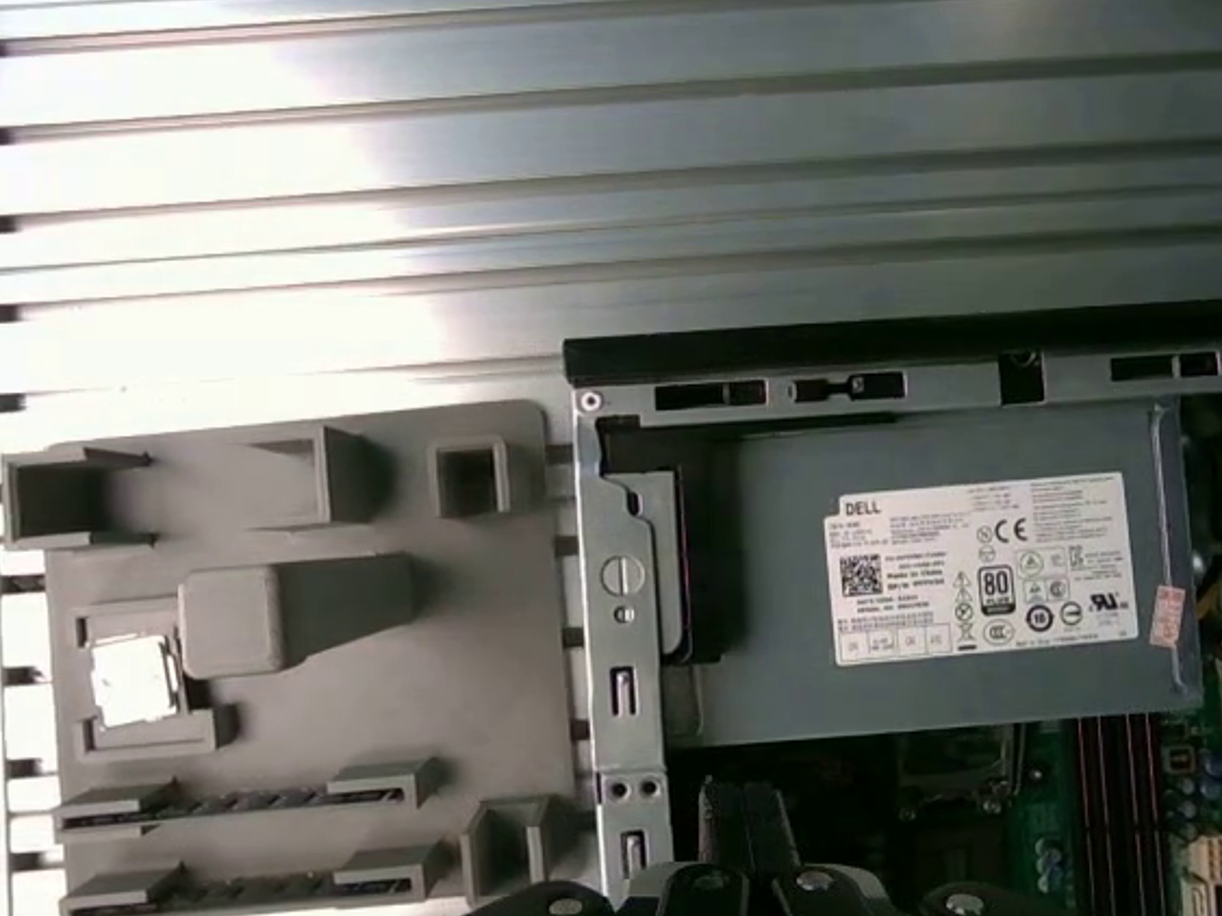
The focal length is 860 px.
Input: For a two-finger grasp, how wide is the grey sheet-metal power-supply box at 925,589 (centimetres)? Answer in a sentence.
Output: From the image, the width of the grey sheet-metal power-supply box at 925,589 is estimated at 7.8 cm.
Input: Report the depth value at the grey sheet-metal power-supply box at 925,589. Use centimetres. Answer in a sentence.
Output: The distance from the camera to the grey sheet-metal power-supply box at 925,589 is 21.4 cm.
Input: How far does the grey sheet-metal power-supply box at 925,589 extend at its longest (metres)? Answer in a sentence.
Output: The estimated length of the grey sheet-metal power-supply box at 925,589 is 0.113 m.
